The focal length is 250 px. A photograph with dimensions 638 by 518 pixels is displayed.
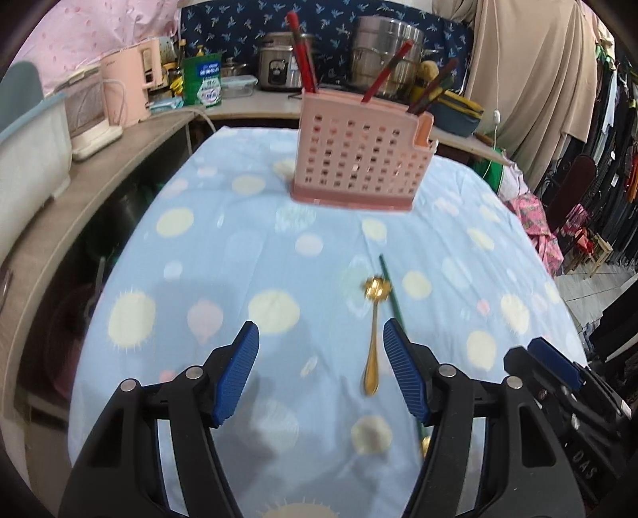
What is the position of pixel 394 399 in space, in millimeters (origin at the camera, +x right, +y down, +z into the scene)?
(63, 117, 174)

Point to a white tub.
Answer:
(28, 155)

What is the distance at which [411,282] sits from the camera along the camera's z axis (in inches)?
10.18

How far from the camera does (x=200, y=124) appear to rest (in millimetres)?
586

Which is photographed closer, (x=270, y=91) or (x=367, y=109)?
(x=367, y=109)

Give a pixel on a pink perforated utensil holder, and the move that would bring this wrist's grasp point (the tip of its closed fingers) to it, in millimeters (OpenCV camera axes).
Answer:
[361,159], offset (52, -158, 154)

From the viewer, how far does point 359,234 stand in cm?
29.6

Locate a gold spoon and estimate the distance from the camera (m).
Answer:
(374, 334), 0.214 m

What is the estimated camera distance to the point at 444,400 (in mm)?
61

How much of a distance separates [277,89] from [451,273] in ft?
2.896

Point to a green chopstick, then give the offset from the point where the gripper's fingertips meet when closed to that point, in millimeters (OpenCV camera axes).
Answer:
[393,297], offset (76, 5, 112)

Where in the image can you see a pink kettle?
(130,85)

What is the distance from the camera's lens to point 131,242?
24.4cm

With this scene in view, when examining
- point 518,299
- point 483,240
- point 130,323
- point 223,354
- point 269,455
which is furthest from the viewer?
point 483,240

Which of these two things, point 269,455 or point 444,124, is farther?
point 444,124

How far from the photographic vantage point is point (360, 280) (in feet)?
0.826

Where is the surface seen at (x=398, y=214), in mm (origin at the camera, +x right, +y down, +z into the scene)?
(113, -64, 337)

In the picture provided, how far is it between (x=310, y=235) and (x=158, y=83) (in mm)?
630

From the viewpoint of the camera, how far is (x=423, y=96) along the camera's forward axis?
0.221 meters

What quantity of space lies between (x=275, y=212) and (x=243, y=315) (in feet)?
0.477

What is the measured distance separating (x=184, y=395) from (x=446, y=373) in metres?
0.087

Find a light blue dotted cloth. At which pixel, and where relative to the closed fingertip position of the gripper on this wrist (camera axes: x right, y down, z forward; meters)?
[223, 259], offset (-0.101, -0.034, 0.115)

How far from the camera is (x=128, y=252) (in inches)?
9.21
